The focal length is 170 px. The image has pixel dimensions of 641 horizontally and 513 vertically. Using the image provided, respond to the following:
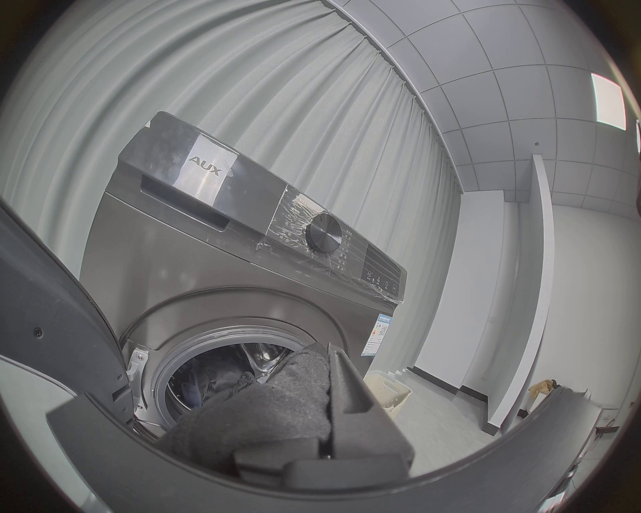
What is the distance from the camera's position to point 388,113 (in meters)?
1.12

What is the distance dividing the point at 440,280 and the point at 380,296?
2.16 meters

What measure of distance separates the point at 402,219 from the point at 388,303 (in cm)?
109.9

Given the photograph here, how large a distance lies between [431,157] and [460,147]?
2.168 feet

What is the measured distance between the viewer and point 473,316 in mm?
1657

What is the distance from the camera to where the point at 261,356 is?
1.784 feet

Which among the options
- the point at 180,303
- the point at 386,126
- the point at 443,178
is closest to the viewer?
the point at 180,303

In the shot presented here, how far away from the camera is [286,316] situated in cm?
26.2

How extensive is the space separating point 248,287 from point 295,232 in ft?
0.32

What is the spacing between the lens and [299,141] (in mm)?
770

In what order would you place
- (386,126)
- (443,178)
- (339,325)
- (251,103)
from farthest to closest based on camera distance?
(443,178), (386,126), (251,103), (339,325)

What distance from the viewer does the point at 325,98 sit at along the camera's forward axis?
81.1 cm

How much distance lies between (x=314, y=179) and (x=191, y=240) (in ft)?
2.52

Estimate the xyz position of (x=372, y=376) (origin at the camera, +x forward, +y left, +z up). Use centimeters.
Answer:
(86.4, -31.7, -71.2)

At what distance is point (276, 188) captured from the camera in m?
0.23

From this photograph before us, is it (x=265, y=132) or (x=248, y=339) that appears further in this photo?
(x=265, y=132)

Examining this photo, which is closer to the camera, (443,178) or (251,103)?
(251,103)

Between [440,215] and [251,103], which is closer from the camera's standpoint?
[251,103]

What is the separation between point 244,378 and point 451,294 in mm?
2556

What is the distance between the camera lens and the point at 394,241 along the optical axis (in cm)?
125.2

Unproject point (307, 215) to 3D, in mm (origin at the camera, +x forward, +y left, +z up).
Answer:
(252, 16, 60)

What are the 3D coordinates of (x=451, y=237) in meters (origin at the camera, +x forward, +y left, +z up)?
(2.046, -1.844, 0.250)

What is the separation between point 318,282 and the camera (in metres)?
0.27
